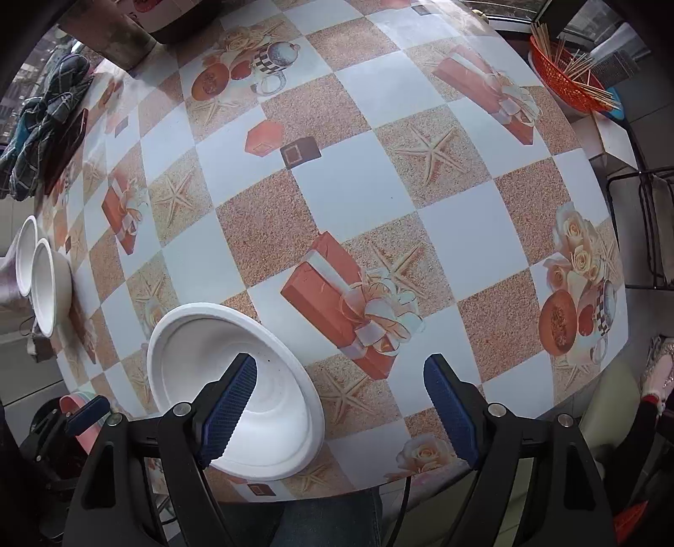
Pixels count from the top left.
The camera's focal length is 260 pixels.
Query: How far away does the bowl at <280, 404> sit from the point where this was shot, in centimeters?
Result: 18.7 centimeters
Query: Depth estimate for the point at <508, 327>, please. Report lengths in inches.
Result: 6.8 inches
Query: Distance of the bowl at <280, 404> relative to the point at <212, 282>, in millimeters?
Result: 112 millimeters
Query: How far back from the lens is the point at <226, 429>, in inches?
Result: 2.9 inches
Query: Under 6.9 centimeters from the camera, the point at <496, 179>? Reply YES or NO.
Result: NO
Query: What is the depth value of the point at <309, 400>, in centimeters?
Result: 14.2 centimeters
